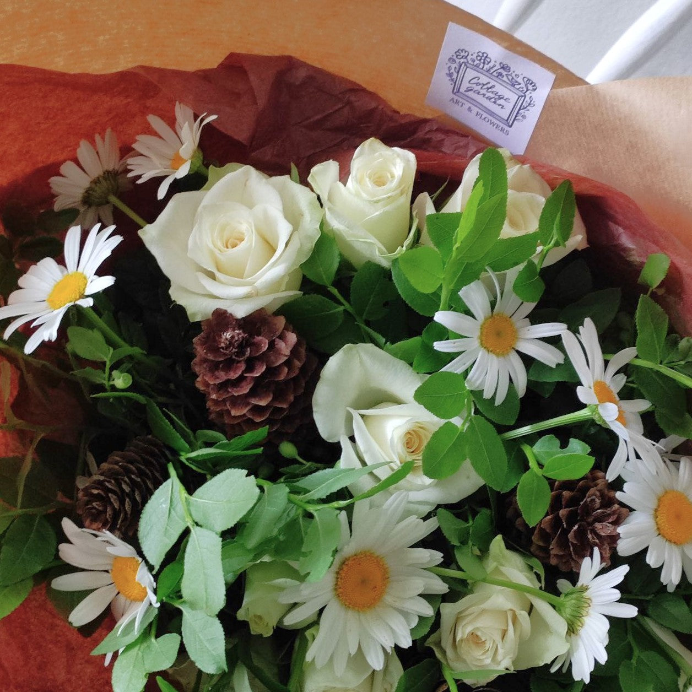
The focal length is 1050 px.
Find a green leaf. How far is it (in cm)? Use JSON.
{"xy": [203, 572], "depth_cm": 30.7}
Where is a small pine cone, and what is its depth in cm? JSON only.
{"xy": [254, 373], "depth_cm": 35.5}
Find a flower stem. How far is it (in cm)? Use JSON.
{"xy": [548, 424], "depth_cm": 34.0}
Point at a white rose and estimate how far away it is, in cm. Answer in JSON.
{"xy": [235, 242], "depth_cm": 37.1}
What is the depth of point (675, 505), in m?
0.364
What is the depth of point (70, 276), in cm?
35.9
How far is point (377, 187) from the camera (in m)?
0.377
